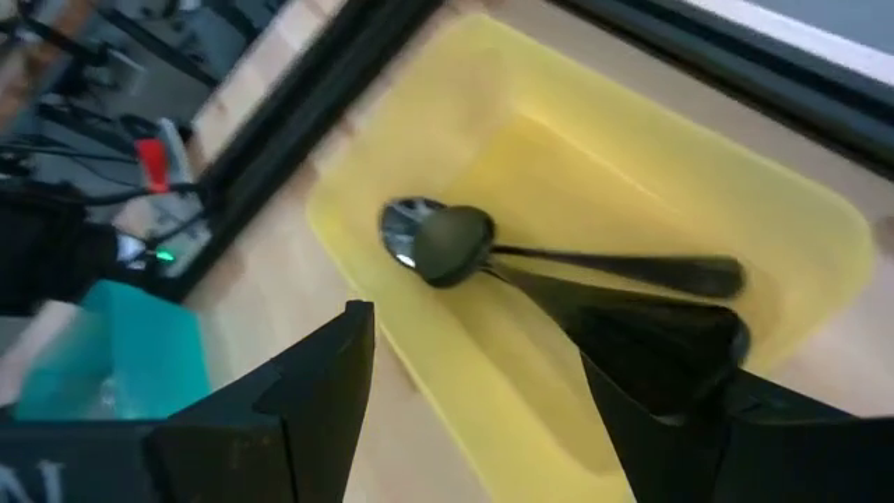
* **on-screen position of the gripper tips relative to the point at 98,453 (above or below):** Above.
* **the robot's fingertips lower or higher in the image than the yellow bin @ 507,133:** Lower.
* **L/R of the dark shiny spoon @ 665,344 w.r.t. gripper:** Right.
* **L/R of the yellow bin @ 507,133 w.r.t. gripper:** Right.
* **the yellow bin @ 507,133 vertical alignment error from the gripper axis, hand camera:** 26 mm up.
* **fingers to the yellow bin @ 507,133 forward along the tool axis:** 169 mm.
